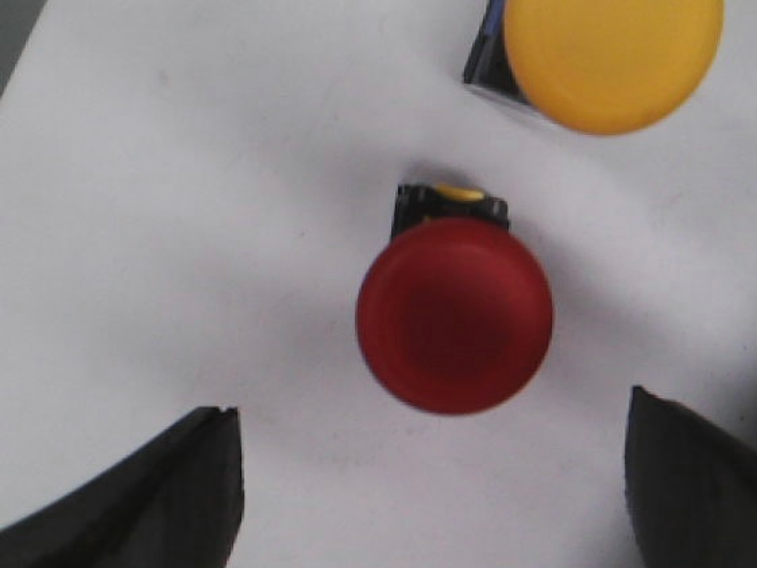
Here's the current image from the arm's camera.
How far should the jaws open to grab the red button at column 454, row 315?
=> Approximately 3.8 centimeters.
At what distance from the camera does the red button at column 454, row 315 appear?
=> It's about 12.8 centimeters away.
